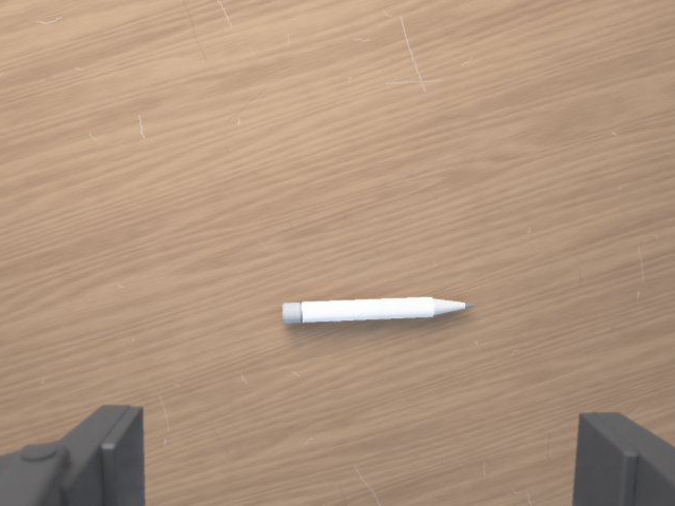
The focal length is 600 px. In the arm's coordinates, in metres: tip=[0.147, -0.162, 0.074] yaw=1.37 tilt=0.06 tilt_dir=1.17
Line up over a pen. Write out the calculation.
Pen: pixel (368, 309)
Where the gripper would land: (309, 281)
Gap right in the image ≈ 0.027 m
Gap up in the image ≈ -0.011 m
Image right, in the arm's axes = (cos(yaw), sin(yaw)) = (cos(1.37), sin(1.37)) = (0.199, 0.980)
Image up, in the arm's axes = (-sin(yaw), cos(yaw)) = (-0.980, 0.199)
Move = gap right * image right + gap up * image up = 0.027 * (0.199, 0.980) + (-0.011) * (-0.980, 0.199) = (0.016, 0.024) m
Goal = tip + move = (0.147, -0.162) + (0.016, 0.024) = (0.163, -0.138) m
Length of the move = sqrt(0.016^2 + 0.024^2) = 0.029 m
Already lined up (within 0.02 m)? 0.029 >= 0.02, so no
